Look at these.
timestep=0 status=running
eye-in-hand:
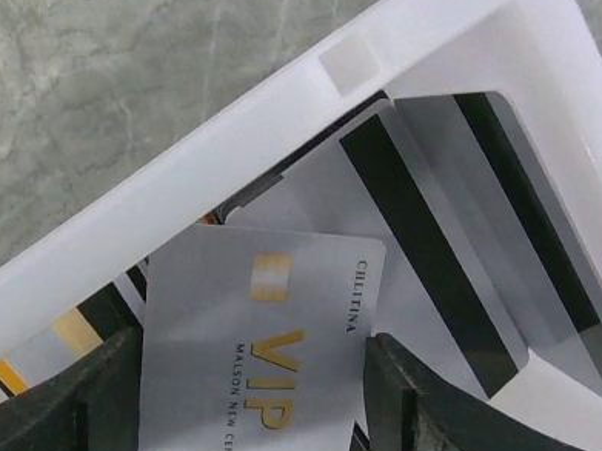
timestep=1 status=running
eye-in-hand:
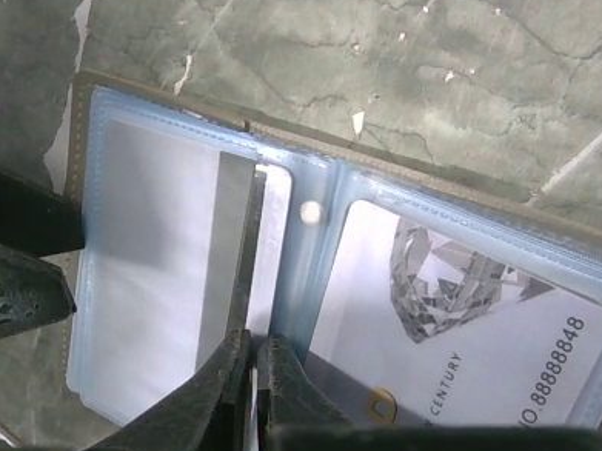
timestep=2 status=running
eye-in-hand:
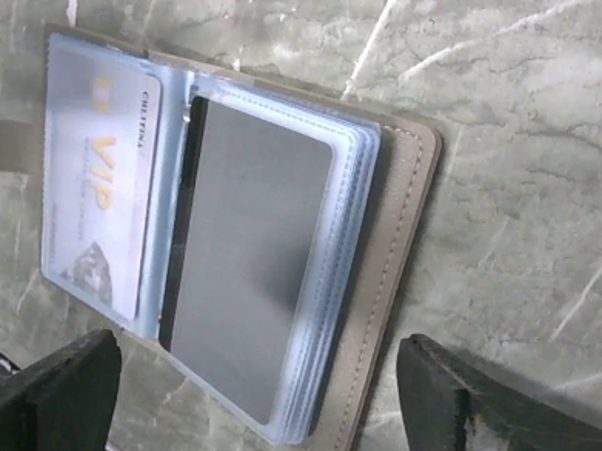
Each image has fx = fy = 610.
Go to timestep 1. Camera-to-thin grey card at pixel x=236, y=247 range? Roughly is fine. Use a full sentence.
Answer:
The image puts the thin grey card at pixel x=236, y=247 at a depth of 14 centimetres.
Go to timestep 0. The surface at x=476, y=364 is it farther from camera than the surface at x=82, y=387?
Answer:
Yes.
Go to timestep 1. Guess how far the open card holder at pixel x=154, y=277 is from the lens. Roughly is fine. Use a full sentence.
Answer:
Seen from the camera, the open card holder at pixel x=154, y=277 lies at a depth of 16 centimetres.
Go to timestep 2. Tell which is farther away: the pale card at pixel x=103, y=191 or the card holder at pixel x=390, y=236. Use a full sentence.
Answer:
As for the pale card at pixel x=103, y=191 and the card holder at pixel x=390, y=236, the farther away is the pale card.
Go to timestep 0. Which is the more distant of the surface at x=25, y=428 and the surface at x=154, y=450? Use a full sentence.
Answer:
Of the surface at x=25, y=428 and the surface at x=154, y=450, the one farther from the camera is the surface at x=154, y=450.
